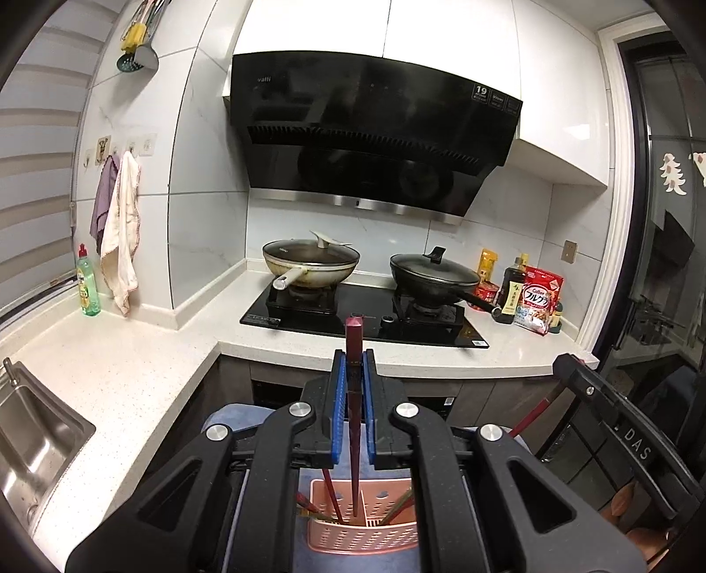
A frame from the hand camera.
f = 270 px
- depth of the white counter at pixel (132, 352) (inches): 18.8
- measured depth of the spot at (293, 87) (inches): 24.1
- distance from the spot at (316, 185) to the white counter at pixel (132, 352) (inches): 33.0
- sensor-to-spot at (379, 205) distance (inches): 40.6
